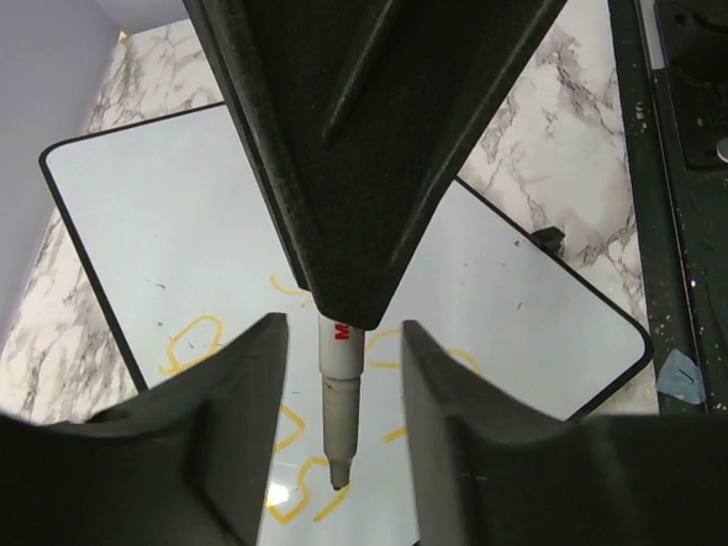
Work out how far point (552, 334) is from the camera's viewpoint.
approximately 0.322 m
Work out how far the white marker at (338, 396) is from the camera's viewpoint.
approximately 0.105 m
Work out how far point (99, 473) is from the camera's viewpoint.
approximately 0.049 m
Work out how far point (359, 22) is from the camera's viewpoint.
approximately 0.074 m
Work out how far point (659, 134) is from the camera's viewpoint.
approximately 0.413 m
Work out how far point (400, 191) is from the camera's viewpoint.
approximately 0.086 m
